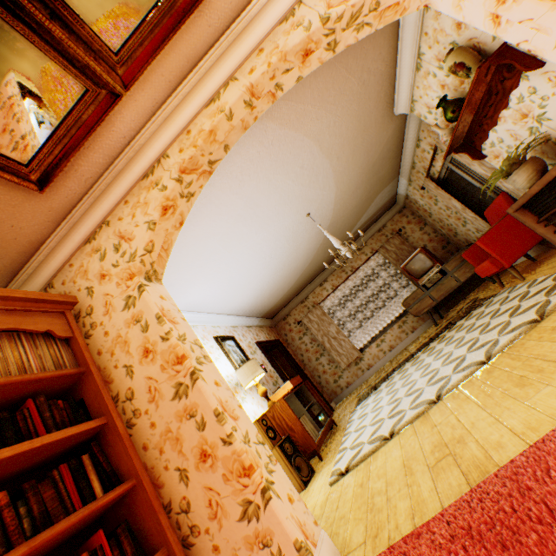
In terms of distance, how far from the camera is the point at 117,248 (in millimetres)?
2342

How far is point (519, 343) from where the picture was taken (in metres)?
2.36

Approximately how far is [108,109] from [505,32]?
8.98 ft

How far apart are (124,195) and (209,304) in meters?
3.34

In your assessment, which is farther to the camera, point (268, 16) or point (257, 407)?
point (257, 407)

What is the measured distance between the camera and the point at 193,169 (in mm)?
2307

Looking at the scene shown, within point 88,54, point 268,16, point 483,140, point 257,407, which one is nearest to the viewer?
point 88,54

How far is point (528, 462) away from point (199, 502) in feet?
5.79

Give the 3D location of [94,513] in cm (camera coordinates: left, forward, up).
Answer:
(100, 152, -129)

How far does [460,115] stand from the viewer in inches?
128

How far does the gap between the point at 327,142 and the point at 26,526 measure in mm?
4570

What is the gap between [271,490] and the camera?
5.35 ft

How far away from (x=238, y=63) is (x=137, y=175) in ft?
3.97

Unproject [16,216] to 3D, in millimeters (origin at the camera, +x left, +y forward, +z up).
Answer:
(2070, 2197, 484)

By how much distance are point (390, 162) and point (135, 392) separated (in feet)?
20.3

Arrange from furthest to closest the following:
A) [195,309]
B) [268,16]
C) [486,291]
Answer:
[486,291]
[195,309]
[268,16]

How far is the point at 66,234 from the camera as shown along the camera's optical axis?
8.10ft

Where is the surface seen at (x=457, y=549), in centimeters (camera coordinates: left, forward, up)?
(-69, 107, -104)

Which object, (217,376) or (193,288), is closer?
(217,376)

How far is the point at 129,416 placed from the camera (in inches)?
79.3

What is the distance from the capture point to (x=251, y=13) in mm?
2133

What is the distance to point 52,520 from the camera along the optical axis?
1382 millimetres

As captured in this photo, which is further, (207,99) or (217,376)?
(207,99)
